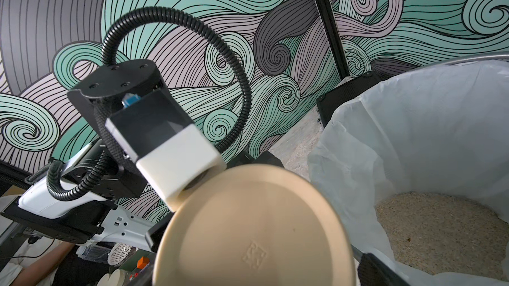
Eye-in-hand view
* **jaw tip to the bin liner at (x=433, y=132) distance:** 0.336 metres
